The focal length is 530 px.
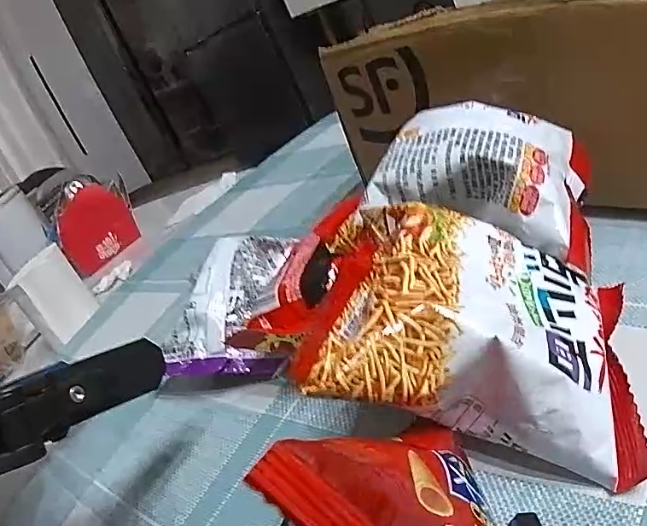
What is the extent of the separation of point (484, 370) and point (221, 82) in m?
2.412

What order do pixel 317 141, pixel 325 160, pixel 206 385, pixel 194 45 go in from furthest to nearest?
pixel 194 45
pixel 317 141
pixel 325 160
pixel 206 385

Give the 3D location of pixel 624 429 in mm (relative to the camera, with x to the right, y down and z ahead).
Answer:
(83, 43, 122)

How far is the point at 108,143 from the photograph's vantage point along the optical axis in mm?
3066

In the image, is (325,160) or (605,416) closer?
(605,416)

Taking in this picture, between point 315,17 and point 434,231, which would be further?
point 315,17

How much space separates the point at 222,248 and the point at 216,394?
0.233 ft

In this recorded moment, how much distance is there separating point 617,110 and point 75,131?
352.1 cm

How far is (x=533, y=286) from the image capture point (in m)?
0.139

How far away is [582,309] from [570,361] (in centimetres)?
2.2

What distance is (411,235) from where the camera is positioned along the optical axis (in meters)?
0.149

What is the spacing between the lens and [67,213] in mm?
832

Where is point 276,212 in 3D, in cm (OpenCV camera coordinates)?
(-3.8, -4.1, 41.4)

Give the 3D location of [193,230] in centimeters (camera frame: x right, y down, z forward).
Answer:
(-11.9, -3.4, 47.4)

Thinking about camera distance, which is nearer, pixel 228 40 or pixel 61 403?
pixel 61 403

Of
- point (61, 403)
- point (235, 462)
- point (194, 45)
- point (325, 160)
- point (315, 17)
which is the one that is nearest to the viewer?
point (61, 403)

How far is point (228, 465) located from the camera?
7.65 inches

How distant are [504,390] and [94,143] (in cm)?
347.4

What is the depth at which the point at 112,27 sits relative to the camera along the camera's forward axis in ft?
8.066

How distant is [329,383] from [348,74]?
0.663 feet

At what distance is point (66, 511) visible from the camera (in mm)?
217

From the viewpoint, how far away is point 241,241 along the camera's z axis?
25.6cm

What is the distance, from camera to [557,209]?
0.521 feet
